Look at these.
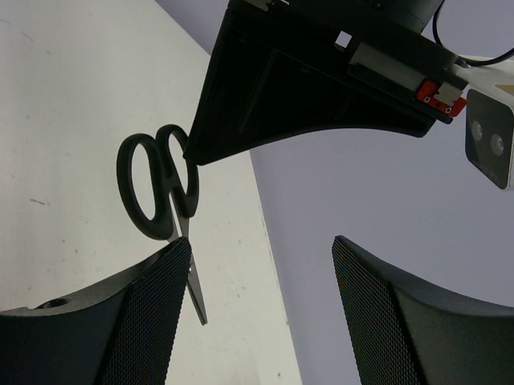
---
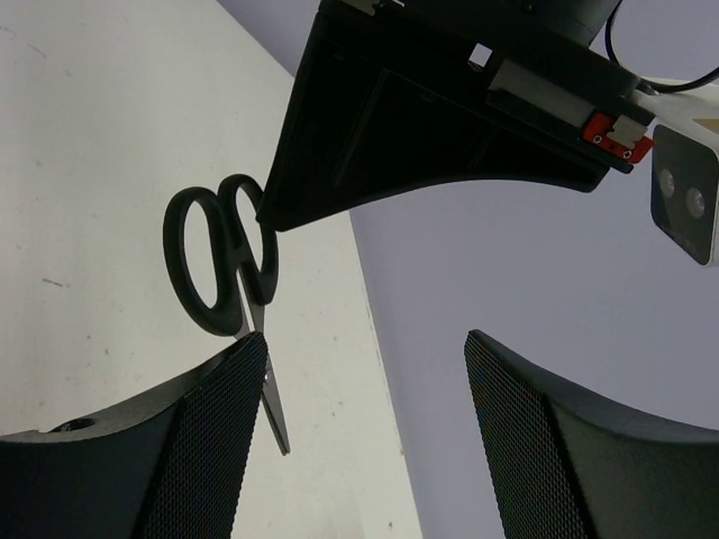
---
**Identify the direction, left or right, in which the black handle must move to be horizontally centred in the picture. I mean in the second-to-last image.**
Right

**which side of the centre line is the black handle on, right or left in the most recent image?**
Left

